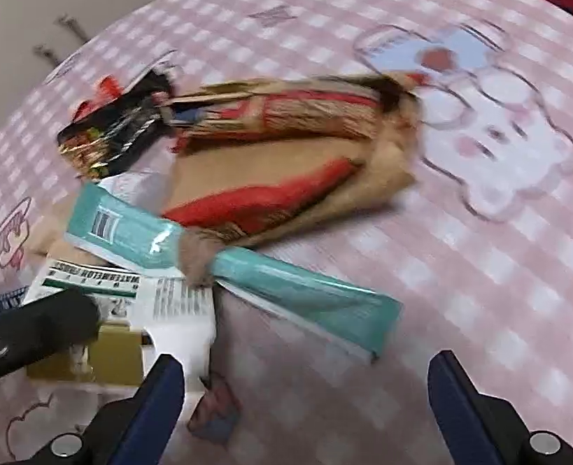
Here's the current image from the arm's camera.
the round table at pixel (x=549, y=265) distance from viewpoint (m): 0.150
Euclidean distance point (x=429, y=289) to point (x=273, y=356) (m): 0.068
point (x=355, y=331) distance from lens (m): 0.158
point (x=250, y=119) range from camera (m): 0.165
point (x=429, y=289) z-depth (m): 0.163
point-to-point distance the round table at pixel (x=549, y=265)–point (x=498, y=9) (m): 0.167
point (x=498, y=9) vs point (x=273, y=356) closest: point (x=273, y=356)
